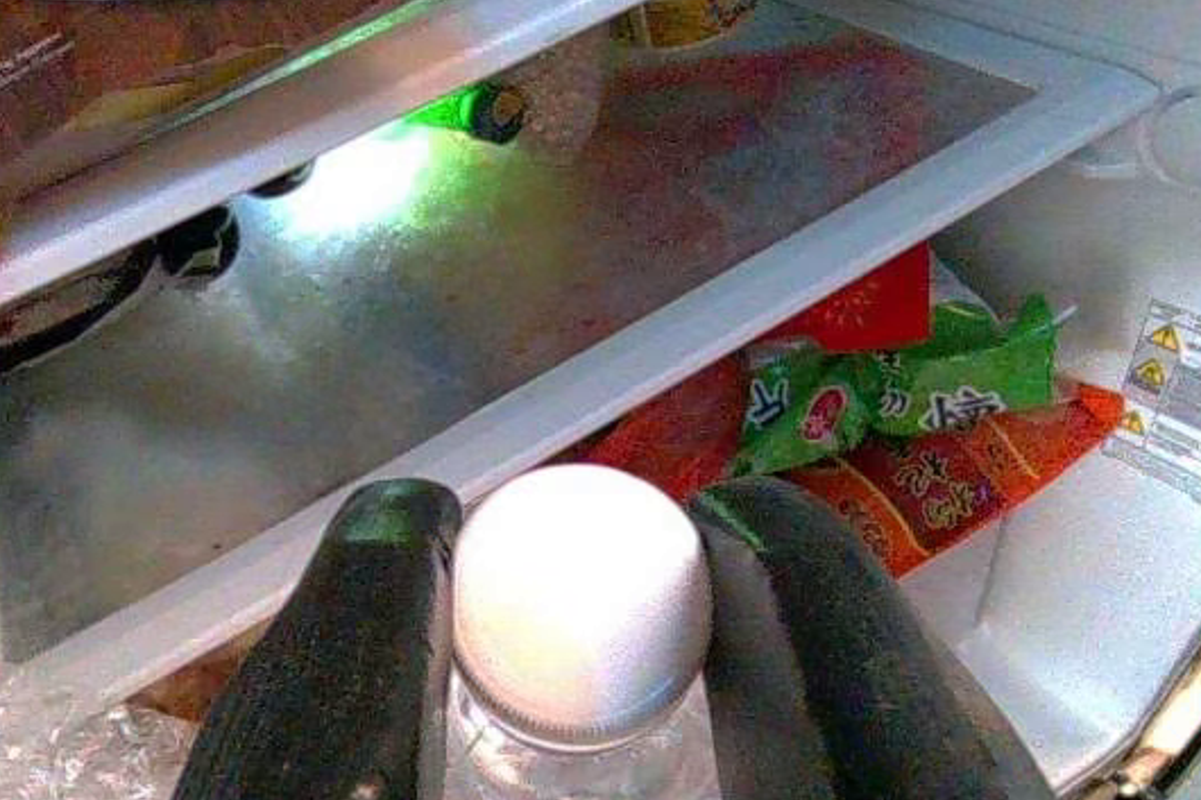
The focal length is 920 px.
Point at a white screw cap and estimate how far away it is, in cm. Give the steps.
Location: (583, 592)
Edge pixels: (582, 465), (582, 749)
Size in the image = 749 - 465 = 284 px
Real size: about 2.8 cm
Distance from the camera = focal length * real size / size in the image = 920 * 2.8 / 284 = 9.1 cm
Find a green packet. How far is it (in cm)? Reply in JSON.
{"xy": [814, 402], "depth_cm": 44.3}
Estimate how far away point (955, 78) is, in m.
0.423
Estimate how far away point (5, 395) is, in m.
0.447
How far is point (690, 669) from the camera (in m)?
0.089
